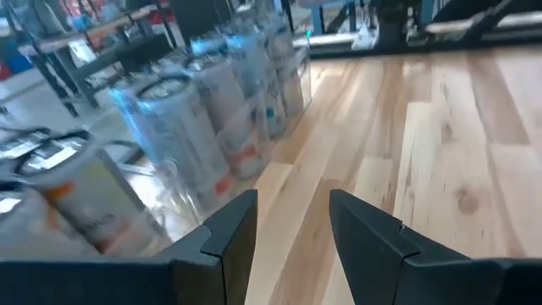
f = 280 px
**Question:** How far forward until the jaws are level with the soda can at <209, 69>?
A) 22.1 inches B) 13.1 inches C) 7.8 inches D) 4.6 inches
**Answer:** C

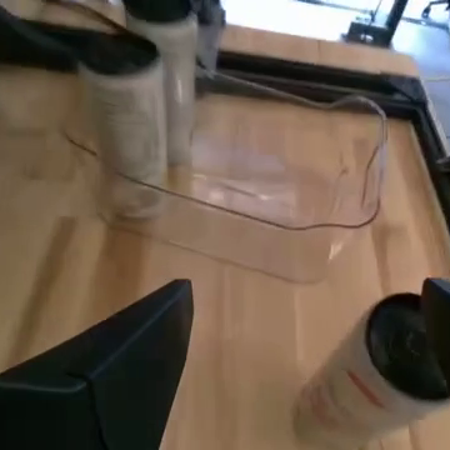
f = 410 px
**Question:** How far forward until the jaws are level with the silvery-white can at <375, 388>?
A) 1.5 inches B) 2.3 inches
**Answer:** B

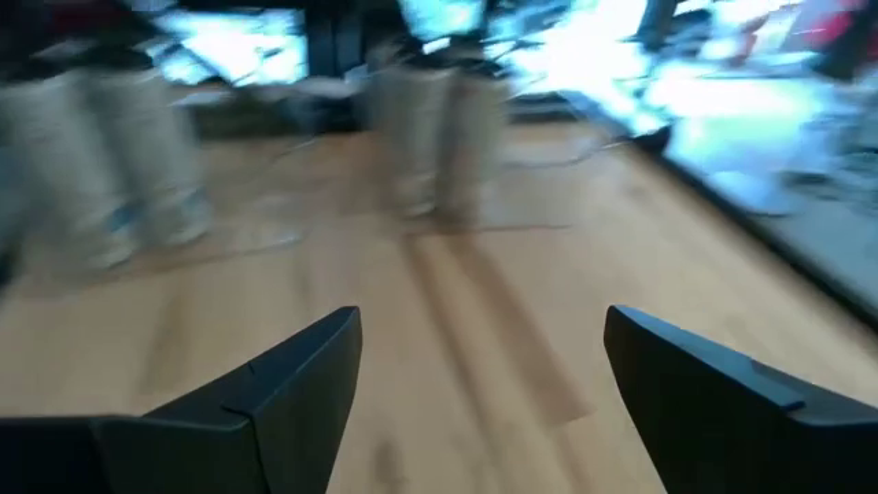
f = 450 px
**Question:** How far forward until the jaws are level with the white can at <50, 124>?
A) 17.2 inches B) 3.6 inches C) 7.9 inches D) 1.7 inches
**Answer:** C

